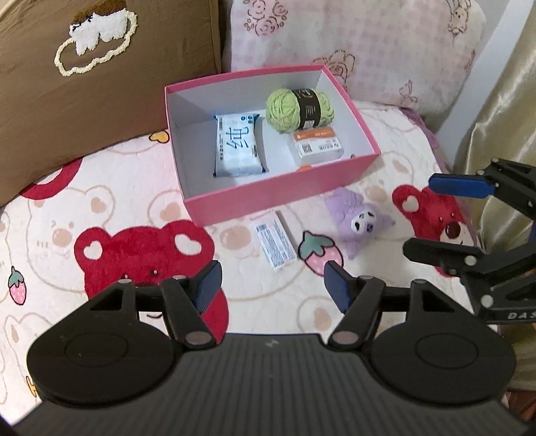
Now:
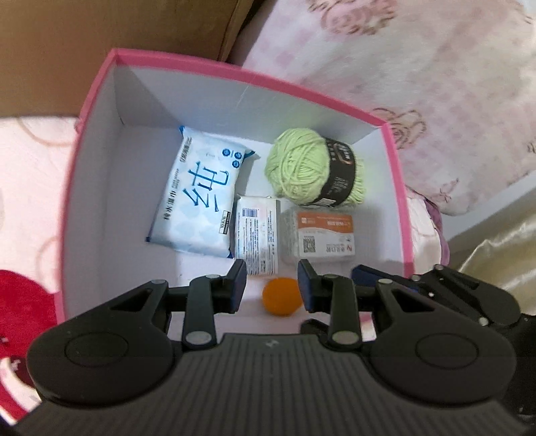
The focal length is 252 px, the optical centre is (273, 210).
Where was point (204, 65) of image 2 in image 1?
[211, 79]
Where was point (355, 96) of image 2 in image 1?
[297, 60]
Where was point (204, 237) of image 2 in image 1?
[245, 162]
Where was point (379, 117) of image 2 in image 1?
[319, 64]
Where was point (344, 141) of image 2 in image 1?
[307, 86]
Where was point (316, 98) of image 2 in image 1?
[275, 71]
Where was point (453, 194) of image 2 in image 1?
[415, 93]
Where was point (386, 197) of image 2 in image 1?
[341, 104]
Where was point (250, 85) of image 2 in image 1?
[238, 79]
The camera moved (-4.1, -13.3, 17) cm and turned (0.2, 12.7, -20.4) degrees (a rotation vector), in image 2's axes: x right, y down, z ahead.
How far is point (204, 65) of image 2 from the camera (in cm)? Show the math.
Same point in image 1: (211, 79)
Lens distortion: too large to triangulate
Estimated depth ≈ 18.1 cm
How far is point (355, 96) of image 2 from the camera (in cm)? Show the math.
Same point in image 1: (297, 60)
Lens distortion: too large to triangulate
Estimated depth ≈ 24.2 cm
